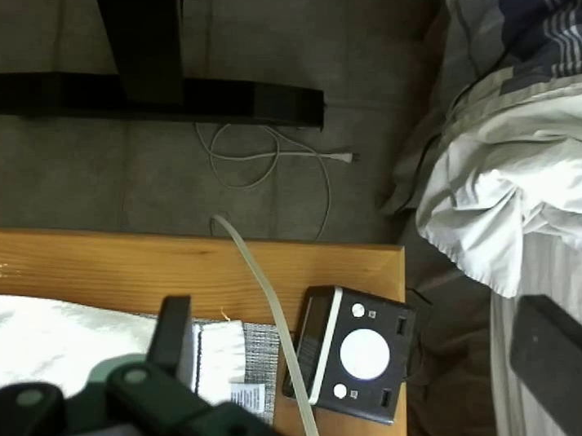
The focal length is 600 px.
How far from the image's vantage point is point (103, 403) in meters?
0.11

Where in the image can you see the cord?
(277, 317)

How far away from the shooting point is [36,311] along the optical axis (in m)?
0.50

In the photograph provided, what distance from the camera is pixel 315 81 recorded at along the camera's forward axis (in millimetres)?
1300

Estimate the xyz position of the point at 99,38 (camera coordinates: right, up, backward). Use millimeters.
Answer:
(-404, 377, -1249)

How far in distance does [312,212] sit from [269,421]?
74.9 centimetres

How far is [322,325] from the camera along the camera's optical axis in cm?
49.7

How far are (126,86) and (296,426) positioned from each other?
690 millimetres

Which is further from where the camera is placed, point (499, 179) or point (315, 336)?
point (499, 179)

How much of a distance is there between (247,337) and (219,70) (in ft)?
2.83

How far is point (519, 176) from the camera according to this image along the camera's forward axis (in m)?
0.67

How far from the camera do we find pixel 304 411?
1.419ft

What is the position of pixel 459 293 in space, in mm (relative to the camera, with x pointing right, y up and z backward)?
(278, -127, -1014)

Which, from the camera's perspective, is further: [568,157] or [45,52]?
[45,52]

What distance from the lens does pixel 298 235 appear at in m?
1.23

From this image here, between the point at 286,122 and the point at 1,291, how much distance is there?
28.54 inches

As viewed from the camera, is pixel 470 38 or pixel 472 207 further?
pixel 470 38

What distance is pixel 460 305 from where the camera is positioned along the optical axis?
101.7 centimetres
